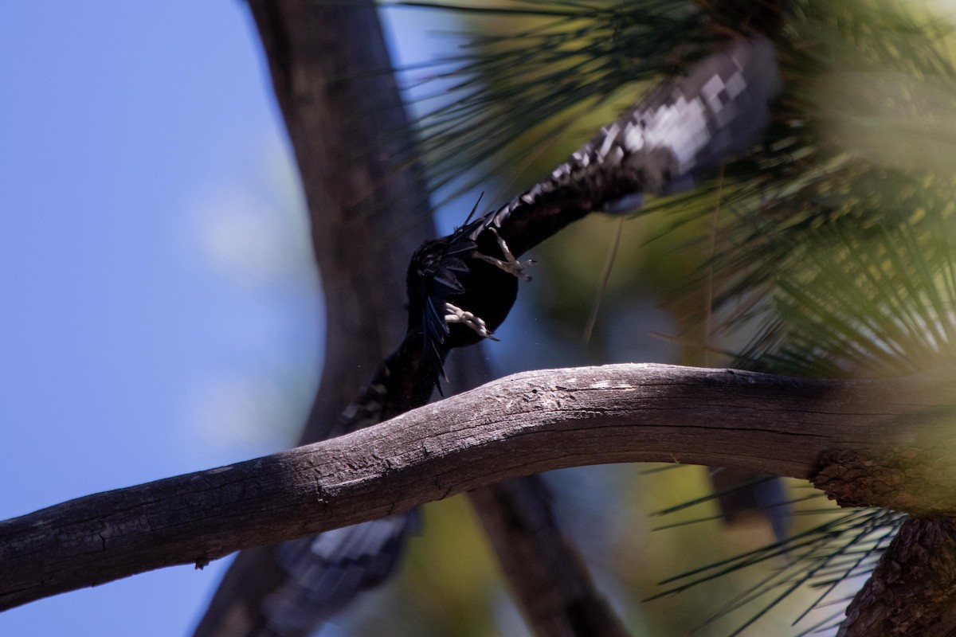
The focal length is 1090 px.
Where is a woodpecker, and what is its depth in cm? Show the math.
Location: (588, 185)
Edge pixels: (410, 322), (774, 59)
Apparent size = √((774 − 410)² + (322 − 59)²) = 449 px
Actual size ≈ 23.0 cm
Distance from the camera = focal length × actual size / apparent size = 1090 × 23.0 / 449 = 55.8 cm
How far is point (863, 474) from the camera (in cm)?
49.1
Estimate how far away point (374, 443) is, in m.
0.471
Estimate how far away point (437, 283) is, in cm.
56.0
